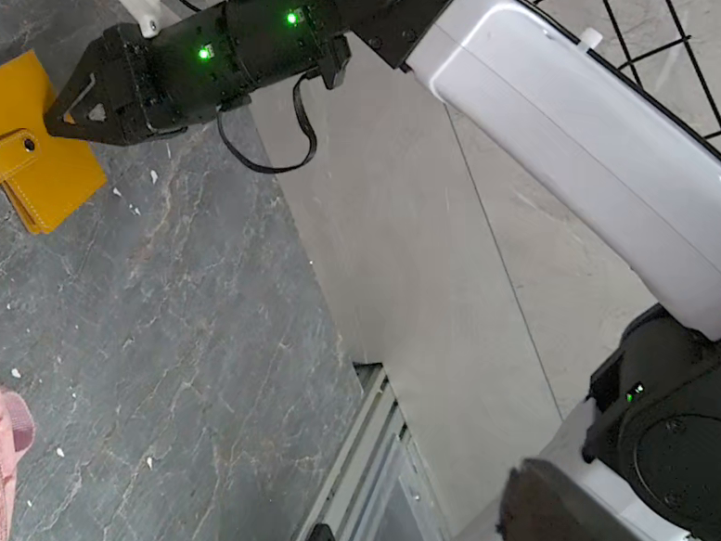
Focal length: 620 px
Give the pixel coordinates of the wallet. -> [32, 143]
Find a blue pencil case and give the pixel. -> I don't see the blue pencil case anywhere in the frame.
